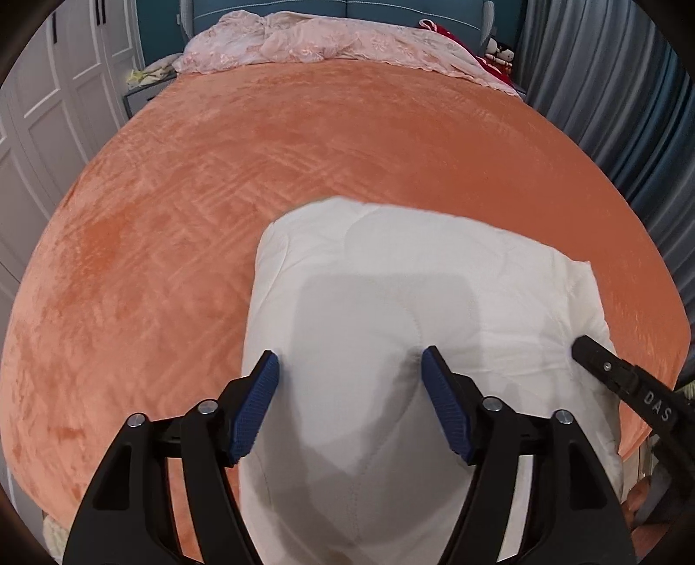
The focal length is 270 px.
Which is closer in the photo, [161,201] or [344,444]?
[344,444]

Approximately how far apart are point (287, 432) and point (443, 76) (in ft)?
4.375

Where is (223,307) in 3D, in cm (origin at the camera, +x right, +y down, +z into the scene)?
(-12.1, 2.5, 24.0)

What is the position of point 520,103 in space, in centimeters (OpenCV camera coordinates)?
(83.1, -86.6, 87.0)

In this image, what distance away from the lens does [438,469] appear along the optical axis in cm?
9.6

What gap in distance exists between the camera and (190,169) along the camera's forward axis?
14.25 inches

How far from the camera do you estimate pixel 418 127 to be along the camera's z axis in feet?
1.580

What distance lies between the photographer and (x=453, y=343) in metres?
0.128

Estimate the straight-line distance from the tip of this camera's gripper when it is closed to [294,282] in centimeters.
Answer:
5.0

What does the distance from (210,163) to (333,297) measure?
1.249 feet

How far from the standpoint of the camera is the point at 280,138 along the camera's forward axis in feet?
1.369

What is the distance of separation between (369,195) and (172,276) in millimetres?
265

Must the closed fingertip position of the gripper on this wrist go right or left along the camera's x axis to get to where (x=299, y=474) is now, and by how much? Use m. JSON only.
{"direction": "left", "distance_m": 0.022}

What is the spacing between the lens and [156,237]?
0.925 ft

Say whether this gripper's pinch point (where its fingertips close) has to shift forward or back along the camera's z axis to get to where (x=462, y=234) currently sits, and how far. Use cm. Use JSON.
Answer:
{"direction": "forward", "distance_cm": 3.3}

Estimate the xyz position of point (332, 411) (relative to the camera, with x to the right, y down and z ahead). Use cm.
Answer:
(-0.7, 5.8, 11.1)

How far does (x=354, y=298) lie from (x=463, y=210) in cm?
27.7

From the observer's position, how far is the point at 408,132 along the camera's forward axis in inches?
18.13

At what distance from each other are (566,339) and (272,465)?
0.623 ft

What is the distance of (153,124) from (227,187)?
477 mm

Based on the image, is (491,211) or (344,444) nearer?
(344,444)

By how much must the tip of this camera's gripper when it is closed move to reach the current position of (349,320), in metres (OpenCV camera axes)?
(0.001, -0.016, 0.003)

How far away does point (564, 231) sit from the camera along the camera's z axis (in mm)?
350

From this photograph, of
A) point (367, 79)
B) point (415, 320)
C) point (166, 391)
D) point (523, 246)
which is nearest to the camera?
point (415, 320)

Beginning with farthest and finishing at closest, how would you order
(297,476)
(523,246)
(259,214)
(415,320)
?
(259,214) > (523,246) > (415,320) > (297,476)

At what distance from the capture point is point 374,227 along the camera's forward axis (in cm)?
16.9

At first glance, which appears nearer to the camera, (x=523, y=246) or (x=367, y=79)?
(x=523, y=246)
